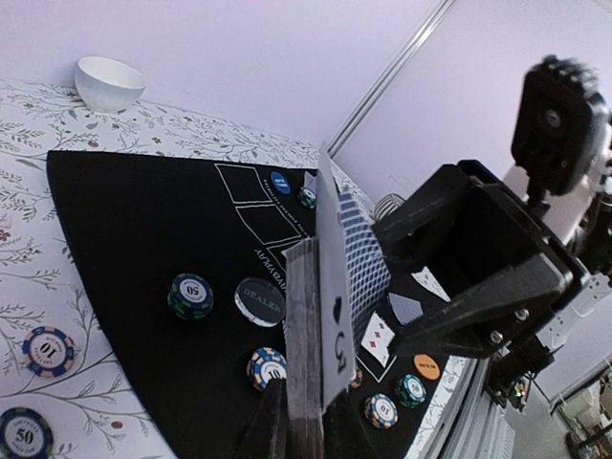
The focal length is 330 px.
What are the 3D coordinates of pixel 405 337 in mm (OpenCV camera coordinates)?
(38, 41, 112)

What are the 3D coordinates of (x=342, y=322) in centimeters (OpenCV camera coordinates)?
(0.9, 2.3, 7.3)

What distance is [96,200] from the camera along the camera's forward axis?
0.29m

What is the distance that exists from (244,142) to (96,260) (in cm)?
46.9

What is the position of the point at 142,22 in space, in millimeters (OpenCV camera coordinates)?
(-264, -335, 422)

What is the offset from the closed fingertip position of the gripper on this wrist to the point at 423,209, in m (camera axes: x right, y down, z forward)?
(0.056, -0.059, 0.053)

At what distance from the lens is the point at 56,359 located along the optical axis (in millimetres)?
171

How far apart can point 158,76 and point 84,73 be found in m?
0.18

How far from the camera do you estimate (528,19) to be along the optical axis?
0.64m

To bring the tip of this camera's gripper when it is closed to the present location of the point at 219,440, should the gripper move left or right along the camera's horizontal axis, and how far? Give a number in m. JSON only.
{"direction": "left", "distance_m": 0.063}

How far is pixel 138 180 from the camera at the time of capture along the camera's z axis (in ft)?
1.14

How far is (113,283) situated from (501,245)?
0.29m

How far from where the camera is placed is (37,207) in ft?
0.81

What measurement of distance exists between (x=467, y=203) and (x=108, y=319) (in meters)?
0.27

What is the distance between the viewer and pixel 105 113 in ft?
1.41

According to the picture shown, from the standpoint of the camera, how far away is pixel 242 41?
571 millimetres

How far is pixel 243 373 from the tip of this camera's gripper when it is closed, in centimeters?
19.8

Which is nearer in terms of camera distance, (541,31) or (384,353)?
(384,353)

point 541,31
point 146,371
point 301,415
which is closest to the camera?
point 301,415

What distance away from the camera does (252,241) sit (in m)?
0.42

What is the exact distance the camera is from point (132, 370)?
205 mm

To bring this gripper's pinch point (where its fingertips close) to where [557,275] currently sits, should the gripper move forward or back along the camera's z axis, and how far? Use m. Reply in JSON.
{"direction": "forward", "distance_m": 0.018}

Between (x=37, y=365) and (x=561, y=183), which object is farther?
(x=37, y=365)

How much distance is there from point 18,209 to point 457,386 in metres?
0.63

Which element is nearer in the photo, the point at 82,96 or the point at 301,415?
the point at 301,415

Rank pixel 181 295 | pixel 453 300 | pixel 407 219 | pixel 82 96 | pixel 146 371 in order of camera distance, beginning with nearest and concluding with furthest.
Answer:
pixel 453 300 < pixel 407 219 < pixel 146 371 < pixel 181 295 < pixel 82 96

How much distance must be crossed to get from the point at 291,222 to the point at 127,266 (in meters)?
0.29
